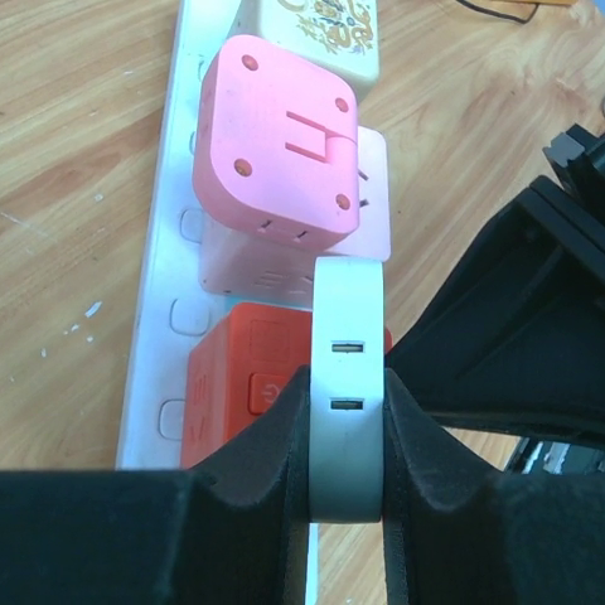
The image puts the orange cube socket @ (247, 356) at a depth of 0.17 metres.
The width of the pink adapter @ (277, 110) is 0.05 metres.
